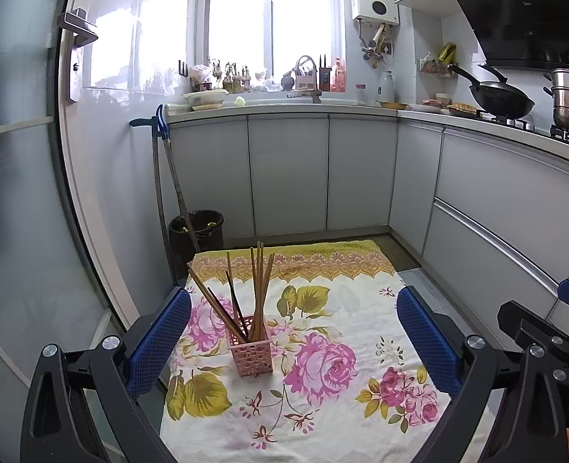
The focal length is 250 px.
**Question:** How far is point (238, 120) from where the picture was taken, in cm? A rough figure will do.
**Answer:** Maybe 112 centimeters.

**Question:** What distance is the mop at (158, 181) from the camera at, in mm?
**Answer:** Estimated at 785 millimeters.

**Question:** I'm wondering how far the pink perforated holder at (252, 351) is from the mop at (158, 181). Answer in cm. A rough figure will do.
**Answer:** Just about 65 centimeters.

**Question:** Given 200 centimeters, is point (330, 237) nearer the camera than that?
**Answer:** Yes.

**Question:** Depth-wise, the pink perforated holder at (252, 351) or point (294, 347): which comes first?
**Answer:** The pink perforated holder at (252, 351) is closer.

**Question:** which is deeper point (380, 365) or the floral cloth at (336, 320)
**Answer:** It's the floral cloth at (336, 320).

